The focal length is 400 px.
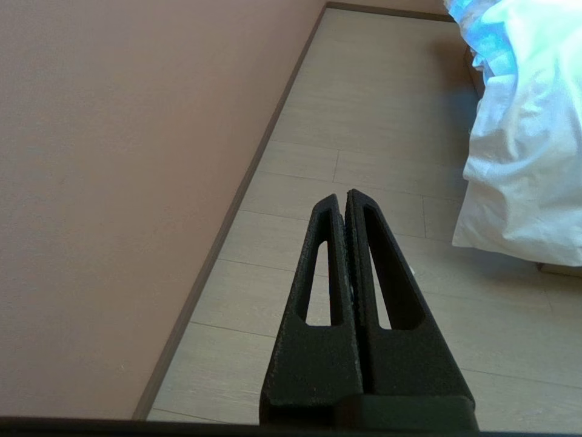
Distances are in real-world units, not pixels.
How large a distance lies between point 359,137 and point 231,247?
0.736m

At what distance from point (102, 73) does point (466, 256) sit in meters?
0.988

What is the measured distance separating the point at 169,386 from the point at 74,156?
1.800ft

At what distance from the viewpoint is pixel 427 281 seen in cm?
103.3

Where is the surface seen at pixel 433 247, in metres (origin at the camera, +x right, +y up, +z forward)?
(0.410, -0.083, 1.130)

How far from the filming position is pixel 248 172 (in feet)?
4.225

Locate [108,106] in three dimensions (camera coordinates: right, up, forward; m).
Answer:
(-0.232, 0.142, 0.519)

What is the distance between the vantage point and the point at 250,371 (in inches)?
33.66

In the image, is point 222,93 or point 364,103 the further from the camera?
point 364,103

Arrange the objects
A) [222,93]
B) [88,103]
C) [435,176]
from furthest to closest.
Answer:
[435,176] > [222,93] > [88,103]

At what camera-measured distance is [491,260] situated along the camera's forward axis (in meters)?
1.090

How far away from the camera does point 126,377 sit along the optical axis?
2.218 ft

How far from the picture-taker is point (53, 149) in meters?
0.432

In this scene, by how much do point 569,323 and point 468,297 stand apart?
0.801 ft

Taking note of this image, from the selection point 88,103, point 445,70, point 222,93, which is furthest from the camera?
point 445,70

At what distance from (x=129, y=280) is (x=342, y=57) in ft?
6.185

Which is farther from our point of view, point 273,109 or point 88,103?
point 273,109

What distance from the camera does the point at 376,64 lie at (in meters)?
2.102

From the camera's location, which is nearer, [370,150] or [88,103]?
[88,103]

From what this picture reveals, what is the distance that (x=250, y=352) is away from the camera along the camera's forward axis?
88.6 centimetres

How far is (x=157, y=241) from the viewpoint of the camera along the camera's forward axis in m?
0.722

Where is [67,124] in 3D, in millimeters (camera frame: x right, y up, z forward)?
(-245, 103, 450)

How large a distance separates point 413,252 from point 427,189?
316 millimetres
